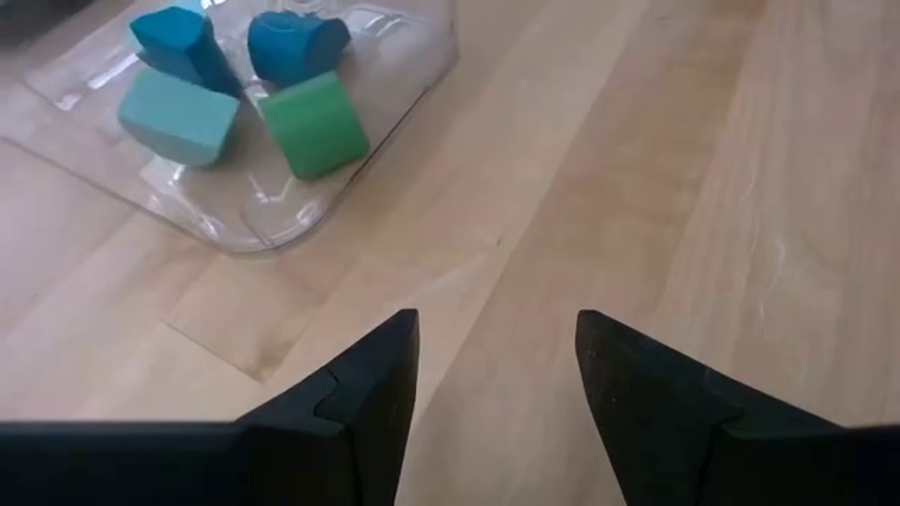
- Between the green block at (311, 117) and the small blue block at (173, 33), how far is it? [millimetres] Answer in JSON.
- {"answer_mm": 78}
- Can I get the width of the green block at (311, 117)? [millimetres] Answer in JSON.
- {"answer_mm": 30}
